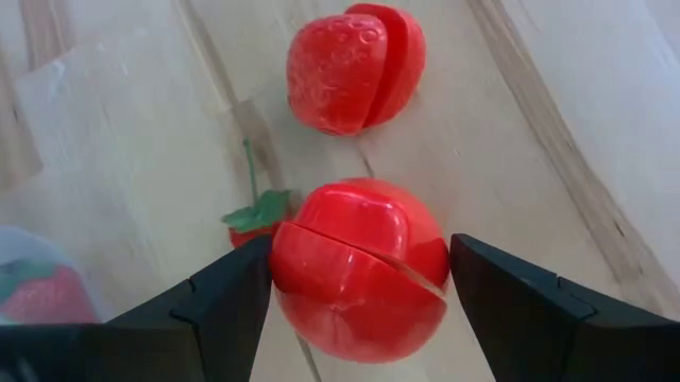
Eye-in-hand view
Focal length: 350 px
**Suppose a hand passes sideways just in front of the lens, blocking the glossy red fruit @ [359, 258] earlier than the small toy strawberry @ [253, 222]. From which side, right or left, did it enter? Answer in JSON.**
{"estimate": "right"}

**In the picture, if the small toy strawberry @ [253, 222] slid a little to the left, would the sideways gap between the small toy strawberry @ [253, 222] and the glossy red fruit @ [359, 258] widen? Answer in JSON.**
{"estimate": "yes"}

